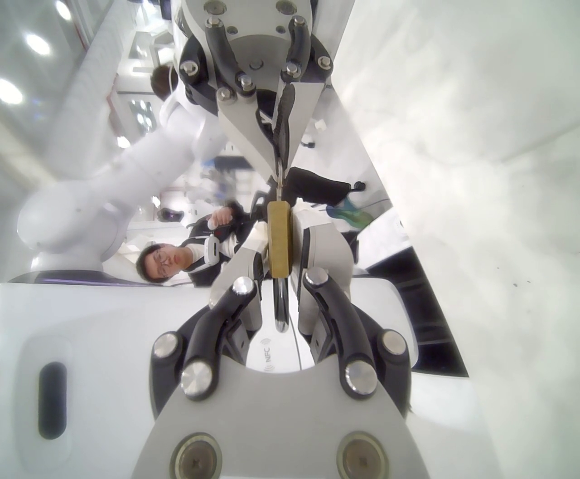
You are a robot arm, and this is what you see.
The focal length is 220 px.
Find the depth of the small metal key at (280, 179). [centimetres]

About 11.3 centimetres.

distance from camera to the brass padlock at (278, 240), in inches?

About 3.9 inches.

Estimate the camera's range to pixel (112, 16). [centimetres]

About 333.2 centimetres.

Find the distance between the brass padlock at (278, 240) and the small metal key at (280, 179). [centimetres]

About 3.4 centimetres.

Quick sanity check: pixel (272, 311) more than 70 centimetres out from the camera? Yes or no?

No.

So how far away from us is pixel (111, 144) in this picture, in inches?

About 141.9 inches.

